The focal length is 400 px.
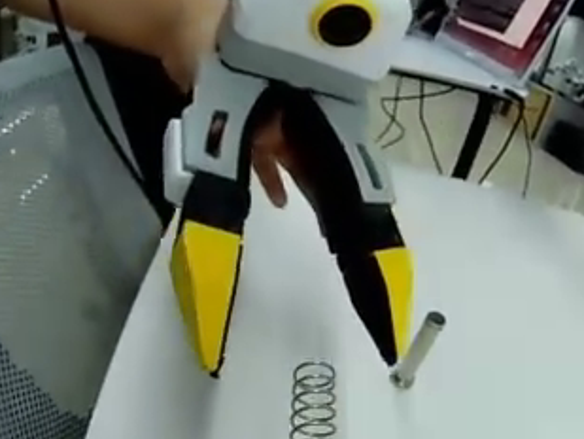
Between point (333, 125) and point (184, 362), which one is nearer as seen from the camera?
point (333, 125)

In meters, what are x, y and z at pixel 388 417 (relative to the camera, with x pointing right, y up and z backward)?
(0.057, -0.114, -0.209)

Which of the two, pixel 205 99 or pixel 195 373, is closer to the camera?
pixel 205 99

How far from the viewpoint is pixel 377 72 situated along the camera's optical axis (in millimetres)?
174

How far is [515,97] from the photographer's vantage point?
0.486 meters

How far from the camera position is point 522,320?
307 mm

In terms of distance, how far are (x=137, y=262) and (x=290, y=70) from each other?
19.9 cm

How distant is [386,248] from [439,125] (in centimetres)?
348.1

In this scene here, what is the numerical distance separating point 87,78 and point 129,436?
23.9 cm

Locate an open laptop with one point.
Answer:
(518,4)

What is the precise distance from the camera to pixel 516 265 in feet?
1.260

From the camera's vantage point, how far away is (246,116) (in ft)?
0.537

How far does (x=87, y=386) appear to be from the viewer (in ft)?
0.709

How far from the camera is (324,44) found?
157 millimetres

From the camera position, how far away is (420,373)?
0.794ft

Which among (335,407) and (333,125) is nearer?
(333,125)

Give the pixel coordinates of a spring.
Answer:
[314,415]

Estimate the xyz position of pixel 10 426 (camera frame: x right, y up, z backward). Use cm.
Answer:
(-15.2, -10.1, -15.3)

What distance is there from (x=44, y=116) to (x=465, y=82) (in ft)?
1.606
